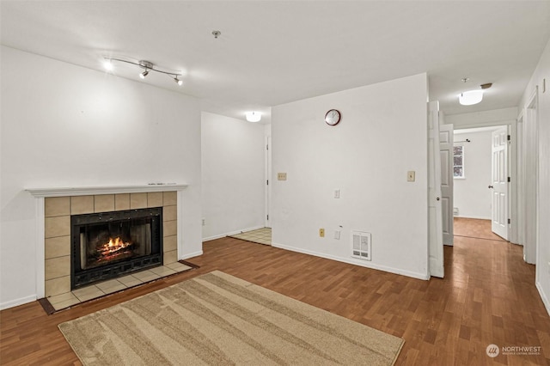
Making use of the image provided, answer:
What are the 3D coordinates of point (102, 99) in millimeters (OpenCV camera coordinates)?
(-2101, -1021, 3154)

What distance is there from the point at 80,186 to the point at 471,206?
943cm

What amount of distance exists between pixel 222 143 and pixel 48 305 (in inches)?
145

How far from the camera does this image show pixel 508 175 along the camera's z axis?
4.89 meters

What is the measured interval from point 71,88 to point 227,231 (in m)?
3.58

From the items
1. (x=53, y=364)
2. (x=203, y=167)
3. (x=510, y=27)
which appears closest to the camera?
(x=53, y=364)

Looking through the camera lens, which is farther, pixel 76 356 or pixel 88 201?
pixel 88 201

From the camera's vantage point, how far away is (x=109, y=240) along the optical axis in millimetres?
3367

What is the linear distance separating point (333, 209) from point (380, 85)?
6.07ft

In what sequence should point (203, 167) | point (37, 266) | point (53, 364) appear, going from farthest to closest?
point (203, 167) → point (37, 266) → point (53, 364)

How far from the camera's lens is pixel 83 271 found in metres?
3.01

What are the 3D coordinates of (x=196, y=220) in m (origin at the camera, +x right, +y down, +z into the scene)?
(-1.27, 0.60, 4.18)

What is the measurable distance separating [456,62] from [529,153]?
2120 millimetres

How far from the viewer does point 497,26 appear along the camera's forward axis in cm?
218

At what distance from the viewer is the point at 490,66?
300cm

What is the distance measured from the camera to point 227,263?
3.79m

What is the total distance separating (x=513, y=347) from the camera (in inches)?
75.5

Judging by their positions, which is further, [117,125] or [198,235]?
[198,235]

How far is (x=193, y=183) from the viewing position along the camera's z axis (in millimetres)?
4152

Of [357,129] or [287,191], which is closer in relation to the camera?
[357,129]

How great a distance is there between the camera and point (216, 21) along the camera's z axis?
2.11 m

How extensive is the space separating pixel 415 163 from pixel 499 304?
1653 mm

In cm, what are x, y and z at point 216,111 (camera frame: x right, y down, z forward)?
(-114, -141, 508)
